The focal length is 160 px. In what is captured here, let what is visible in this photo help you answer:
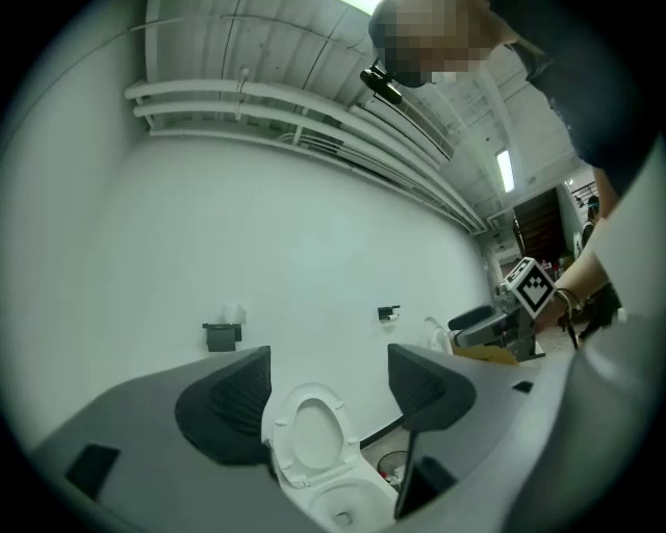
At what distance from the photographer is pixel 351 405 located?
857mm

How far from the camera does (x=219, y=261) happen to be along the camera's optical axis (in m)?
0.798

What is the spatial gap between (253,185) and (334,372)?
4.724 ft

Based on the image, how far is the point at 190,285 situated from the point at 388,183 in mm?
2171

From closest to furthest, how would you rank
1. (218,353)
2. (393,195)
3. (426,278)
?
1. (218,353)
2. (426,278)
3. (393,195)

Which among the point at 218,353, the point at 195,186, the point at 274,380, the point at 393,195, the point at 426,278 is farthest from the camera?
the point at 393,195

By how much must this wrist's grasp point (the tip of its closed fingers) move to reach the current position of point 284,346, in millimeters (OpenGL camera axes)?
(-271, -395, -715)

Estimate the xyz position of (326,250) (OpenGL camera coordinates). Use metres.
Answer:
(-0.032, 0.133, -1.159)

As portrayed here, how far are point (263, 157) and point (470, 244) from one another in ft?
15.548

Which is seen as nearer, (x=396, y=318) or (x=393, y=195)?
(x=396, y=318)

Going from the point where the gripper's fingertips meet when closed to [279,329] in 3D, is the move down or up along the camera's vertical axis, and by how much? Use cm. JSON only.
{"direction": "down", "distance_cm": 30.1}

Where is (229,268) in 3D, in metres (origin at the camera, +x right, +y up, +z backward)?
(-0.586, 0.000, -0.818)

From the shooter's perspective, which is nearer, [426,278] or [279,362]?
[279,362]

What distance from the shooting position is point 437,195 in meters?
1.978

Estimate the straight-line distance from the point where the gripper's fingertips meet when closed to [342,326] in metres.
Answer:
0.984

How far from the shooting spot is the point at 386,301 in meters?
1.280

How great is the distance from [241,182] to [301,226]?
22.70 inches

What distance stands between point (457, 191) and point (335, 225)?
2712mm

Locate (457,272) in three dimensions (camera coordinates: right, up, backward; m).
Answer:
(2.144, -0.070, -2.224)

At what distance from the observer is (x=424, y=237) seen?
1952 millimetres

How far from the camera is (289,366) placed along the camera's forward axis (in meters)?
0.796

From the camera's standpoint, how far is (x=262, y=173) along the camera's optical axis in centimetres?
111.1

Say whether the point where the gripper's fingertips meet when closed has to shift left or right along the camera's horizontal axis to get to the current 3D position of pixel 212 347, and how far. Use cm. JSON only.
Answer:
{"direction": "left", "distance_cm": 56.1}

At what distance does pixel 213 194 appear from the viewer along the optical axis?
2.903 feet

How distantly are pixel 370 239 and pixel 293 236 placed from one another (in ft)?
2.385

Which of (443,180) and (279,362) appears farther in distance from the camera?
(443,180)

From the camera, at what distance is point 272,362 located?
762 mm
